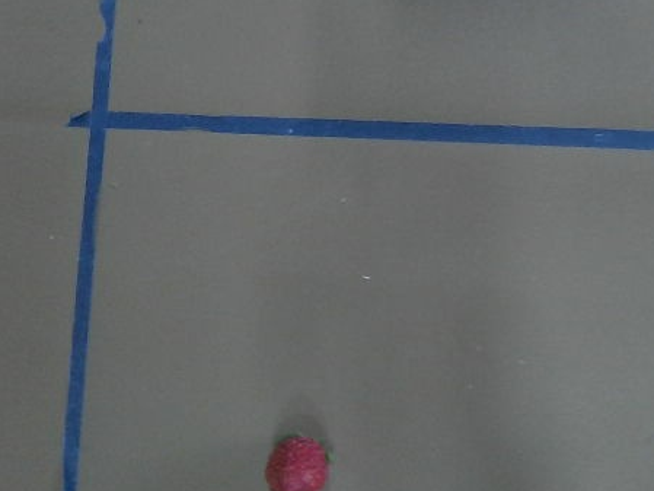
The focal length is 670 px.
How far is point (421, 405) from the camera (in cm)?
34.9
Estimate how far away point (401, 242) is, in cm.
35.6
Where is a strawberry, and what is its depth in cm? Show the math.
Location: (296, 471)
Edge pixels: (271, 456), (325, 483)
Apparent span = √((325 - 271)² + (483 - 456)²) = 60 px
Physical span ≈ 3.0 cm
Depth = focal length · physical span / apparent span = 670 · 3.0 / 60 = 33.5 cm
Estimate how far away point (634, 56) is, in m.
0.348
